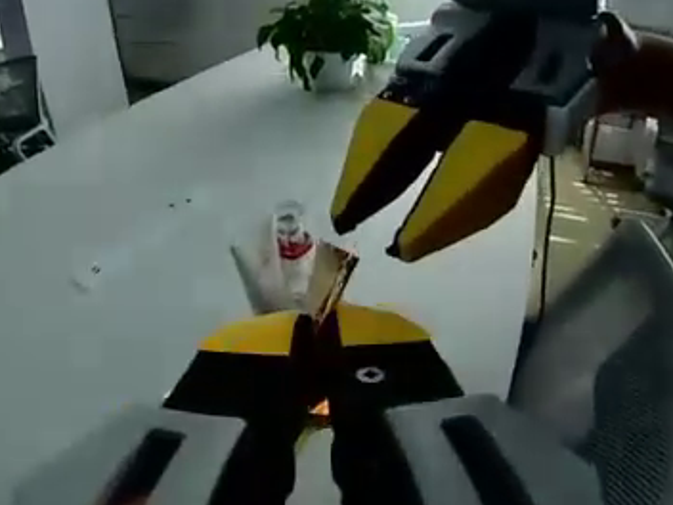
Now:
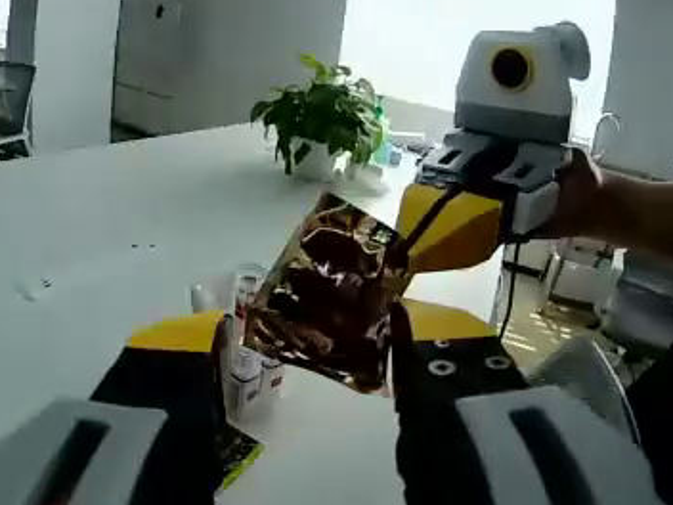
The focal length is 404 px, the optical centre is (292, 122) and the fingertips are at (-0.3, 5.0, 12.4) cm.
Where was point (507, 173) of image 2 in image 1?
[528, 75]
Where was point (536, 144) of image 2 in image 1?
[559, 21]
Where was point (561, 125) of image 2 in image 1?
out of view
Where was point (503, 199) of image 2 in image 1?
[530, 128]
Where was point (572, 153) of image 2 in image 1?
[606, 25]
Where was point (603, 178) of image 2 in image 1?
[638, 43]
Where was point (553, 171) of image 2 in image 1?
[588, 60]
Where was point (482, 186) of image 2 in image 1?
[497, 105]
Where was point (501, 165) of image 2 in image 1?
[518, 63]
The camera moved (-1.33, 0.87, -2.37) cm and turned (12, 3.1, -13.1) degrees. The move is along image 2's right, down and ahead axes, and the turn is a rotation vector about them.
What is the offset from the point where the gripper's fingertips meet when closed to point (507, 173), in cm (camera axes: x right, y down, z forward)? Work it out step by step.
In image 1: (528, 75)
Lens distortion: too large to triangulate
Depth ≈ 18.2 cm
Right of the camera ≈ 10.9 cm
Down from the camera ≈ 2.6 cm
From the fingertips = (right, down, depth) − fingertips = (10.9, 2.6, 18.2) − (-0.3, 5.0, 12.4) = (11.2, -2.4, 5.8) cm
Between the fingers? no
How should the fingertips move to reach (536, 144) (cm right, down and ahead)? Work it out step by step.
In image 1: (559, 21)
Lens distortion: too large to triangulate
Depth ≈ 20.1 cm
Right of the camera ≈ 14.0 cm
Down from the camera ≈ 1.3 cm
From the fingertips = (right, down, depth) − fingertips = (14.0, 1.3, 20.1) − (-0.3, 5.0, 12.4) = (14.3, -3.7, 7.7) cm
Between the fingers? no
